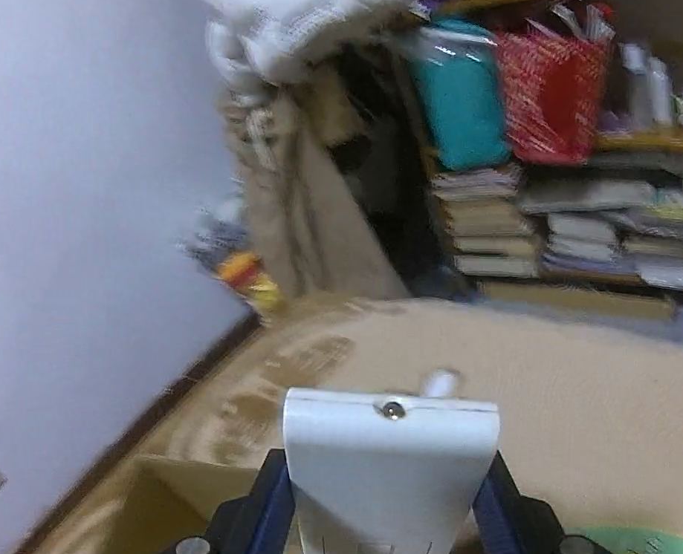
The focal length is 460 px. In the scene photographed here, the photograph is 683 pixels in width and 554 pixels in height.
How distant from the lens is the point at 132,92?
110.7 cm

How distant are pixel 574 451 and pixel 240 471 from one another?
0.747 feet

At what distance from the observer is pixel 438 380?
15.35 inches

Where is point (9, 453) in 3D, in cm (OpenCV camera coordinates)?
(-88.0, 41.0, 89.5)

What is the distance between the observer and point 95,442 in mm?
1082

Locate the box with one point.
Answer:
(177, 497)

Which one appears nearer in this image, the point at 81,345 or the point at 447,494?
the point at 447,494

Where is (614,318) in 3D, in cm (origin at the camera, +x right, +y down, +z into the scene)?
(64.9, 8.3, 95.6)

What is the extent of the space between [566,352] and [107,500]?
50.0 cm

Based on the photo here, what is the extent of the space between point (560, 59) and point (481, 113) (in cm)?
21.9

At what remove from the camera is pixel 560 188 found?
0.932 meters

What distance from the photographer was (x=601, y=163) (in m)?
0.836

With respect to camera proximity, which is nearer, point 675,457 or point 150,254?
point 675,457

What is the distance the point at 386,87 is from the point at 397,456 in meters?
1.165

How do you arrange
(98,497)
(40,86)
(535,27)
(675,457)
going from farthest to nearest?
(40,86)
(535,27)
(98,497)
(675,457)

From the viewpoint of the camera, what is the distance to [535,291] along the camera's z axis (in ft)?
3.511

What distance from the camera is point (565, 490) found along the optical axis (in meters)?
0.254

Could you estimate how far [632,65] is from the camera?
0.702 metres
